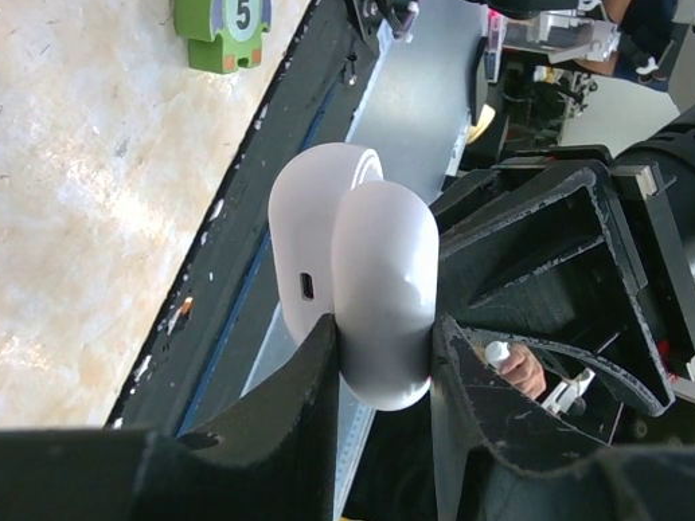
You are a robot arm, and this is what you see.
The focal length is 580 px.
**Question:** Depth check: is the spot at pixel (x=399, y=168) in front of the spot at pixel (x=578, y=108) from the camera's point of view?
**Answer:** yes

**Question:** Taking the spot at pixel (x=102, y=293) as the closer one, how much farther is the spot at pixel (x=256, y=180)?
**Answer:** 9.9 cm

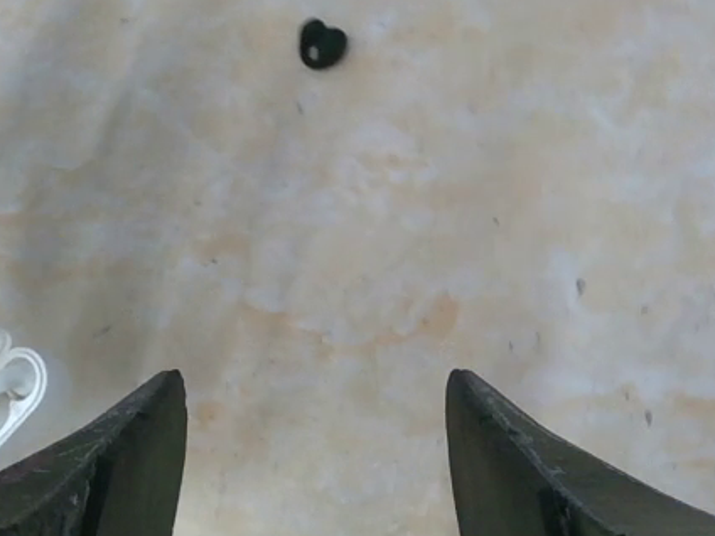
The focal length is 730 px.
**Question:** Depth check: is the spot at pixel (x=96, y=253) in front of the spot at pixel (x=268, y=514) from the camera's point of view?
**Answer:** no

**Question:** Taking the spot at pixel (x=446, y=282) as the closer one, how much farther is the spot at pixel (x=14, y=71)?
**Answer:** 11.0 cm

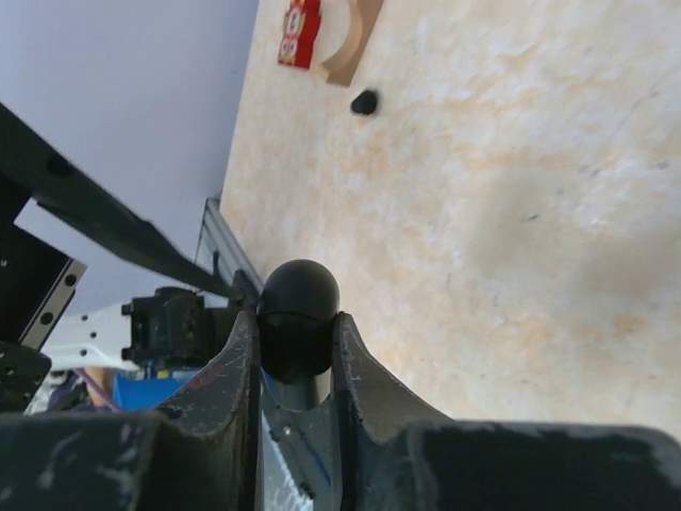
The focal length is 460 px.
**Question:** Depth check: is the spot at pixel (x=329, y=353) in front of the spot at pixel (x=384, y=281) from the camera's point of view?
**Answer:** yes

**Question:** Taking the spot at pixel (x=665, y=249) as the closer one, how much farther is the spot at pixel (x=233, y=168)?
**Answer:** 47.6 cm

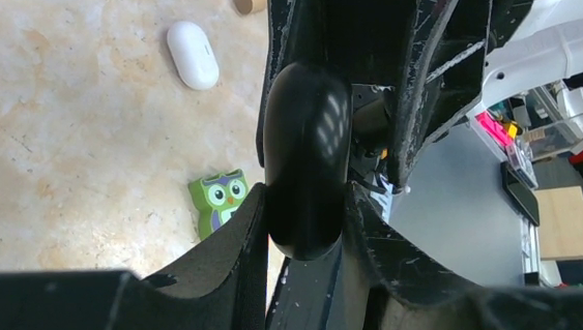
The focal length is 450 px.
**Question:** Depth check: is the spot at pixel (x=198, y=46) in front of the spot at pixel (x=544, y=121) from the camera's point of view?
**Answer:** yes

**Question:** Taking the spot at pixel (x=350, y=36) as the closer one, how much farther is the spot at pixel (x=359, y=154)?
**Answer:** 34.6 cm

